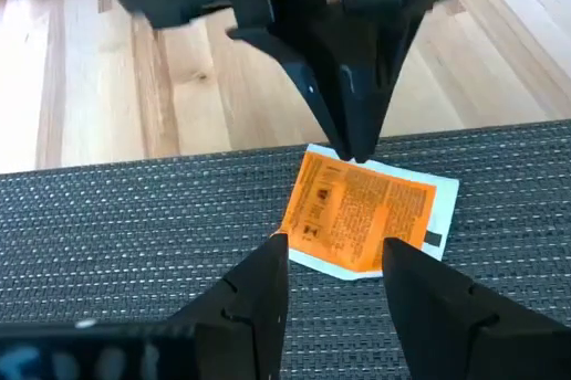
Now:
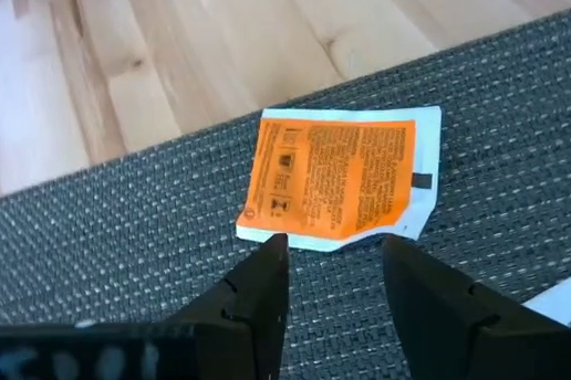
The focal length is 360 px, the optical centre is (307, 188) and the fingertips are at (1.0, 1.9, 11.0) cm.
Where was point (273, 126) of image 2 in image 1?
[316, 161]
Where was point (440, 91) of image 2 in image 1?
[462, 163]
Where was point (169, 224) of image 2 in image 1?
[208, 226]
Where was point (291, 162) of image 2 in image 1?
[327, 197]
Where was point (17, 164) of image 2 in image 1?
[79, 141]
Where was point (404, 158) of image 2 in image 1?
[422, 216]
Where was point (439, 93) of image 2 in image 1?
[460, 164]
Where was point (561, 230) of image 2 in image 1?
[540, 302]
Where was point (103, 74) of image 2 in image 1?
[170, 79]
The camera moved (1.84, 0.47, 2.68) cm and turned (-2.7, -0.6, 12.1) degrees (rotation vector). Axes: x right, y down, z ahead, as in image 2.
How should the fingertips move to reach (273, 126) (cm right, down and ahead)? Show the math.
In image 1: (316, 161)
Lens distortion: small
Corrected for the turn = (316, 161) rotated by (2.7, 0.6, -12.1) degrees = (312, 142)
Disparity in x = 312 - 273 = 39 px
Pixels from centre = 312 - 307 = 5 px
Depth = (focal length * move right - pixels from centre * move ahead) / disparity = (360 * 1.84 - 5 * 2.68) / 39 = (662.4 - 13.4) / 39 = 649 / 39 = 16.6 cm
Right of the camera = (x - centre x) * depth / focal length = (273 - 307) * 16.6 / 360 = -1.6 cm
Down from the camera = (y - centre y) * depth / focal length = (126 - 188) * 16.6 / 360 = -2.9 cm
From the fingertips = (right, down, depth) - fingertips = (-1.6, -2.9, 16.6) - (1.0, 1.9, 11.0) = (-2.6, -4.8, 5.6) cm
Would closing now pinch that exact spot? no
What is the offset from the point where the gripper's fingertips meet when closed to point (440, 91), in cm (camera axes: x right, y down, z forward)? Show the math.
In image 1: (462, 163)
Lens distortion: small
Corrected for the turn = (462, 163) rotated by (2.7, 0.6, -12.1) degrees = (457, 113)
Disparity in y = 113 - 91 = 22 px
Pixels from centre = 113 - 188 = -75 px
Depth = (focal length * move down - pixels from centre * move ahead) / disparity = (360 * 0.47 - (-75) * 2.68) / 22 = (169.2 - (-201)) / 22 = 370.2 / 22 = 16.8 cm
Right of the camera = (x - centre x) * depth / focal length = (440 - 307) * 16.8 / 360 = 6.2 cm
Down from the camera = (y - centre y) * depth / focal length = (91 - 188) * 16.8 / 360 = -4.5 cm
From the fingertips = (right, down, depth) - fingertips = (6.2, -4.5, 16.8) - (1.0, 1.9, 11.0) = (5.2, -6.4, 5.8) cm
Would closing now pinch that exact spot? no
